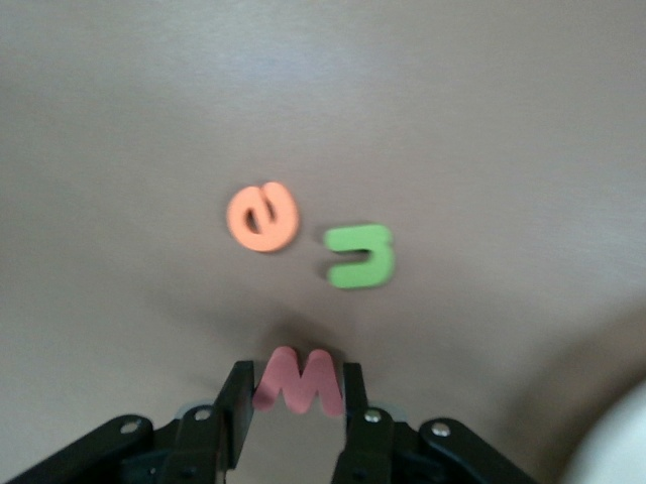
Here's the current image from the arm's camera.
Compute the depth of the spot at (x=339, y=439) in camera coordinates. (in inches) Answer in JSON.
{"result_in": 6.7}
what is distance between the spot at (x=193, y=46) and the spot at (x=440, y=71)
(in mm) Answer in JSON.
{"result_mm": 93}
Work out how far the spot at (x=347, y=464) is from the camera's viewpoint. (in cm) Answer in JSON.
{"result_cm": 9.0}
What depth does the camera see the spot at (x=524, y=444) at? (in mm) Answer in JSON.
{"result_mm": 165}
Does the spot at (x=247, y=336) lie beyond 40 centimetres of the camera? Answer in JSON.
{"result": false}
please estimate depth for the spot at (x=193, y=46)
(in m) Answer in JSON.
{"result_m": 0.146}
